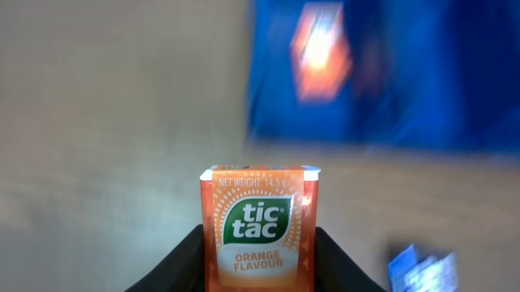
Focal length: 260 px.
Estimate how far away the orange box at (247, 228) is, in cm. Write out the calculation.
True size ~ 3.2 cm
Edge pixels: (204, 228), (314, 228)
Size in the image = 314 - 204 = 110 px
Distance = focal length * true size / size in the image = 260 * 3.2 / 110 = 7.6 cm
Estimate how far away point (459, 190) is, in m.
0.225
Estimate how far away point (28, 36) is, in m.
0.233
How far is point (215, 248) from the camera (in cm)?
7.6
